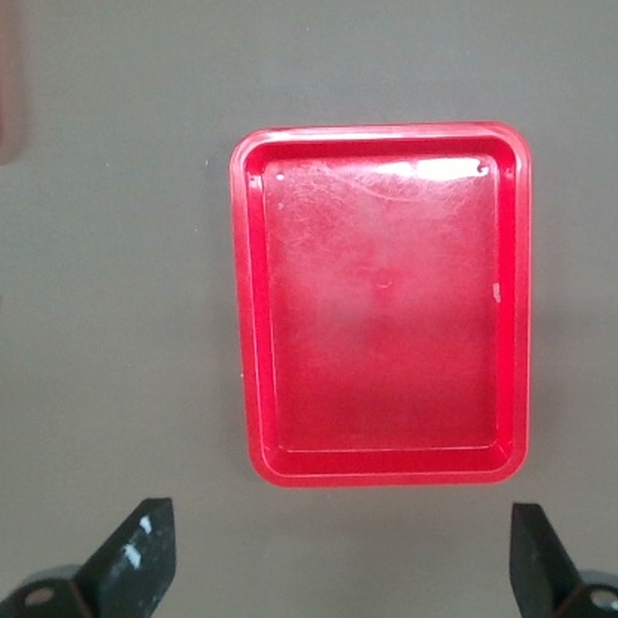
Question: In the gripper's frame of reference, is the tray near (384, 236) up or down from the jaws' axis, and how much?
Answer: Up 81 mm.

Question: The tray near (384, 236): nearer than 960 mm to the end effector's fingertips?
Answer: Yes.

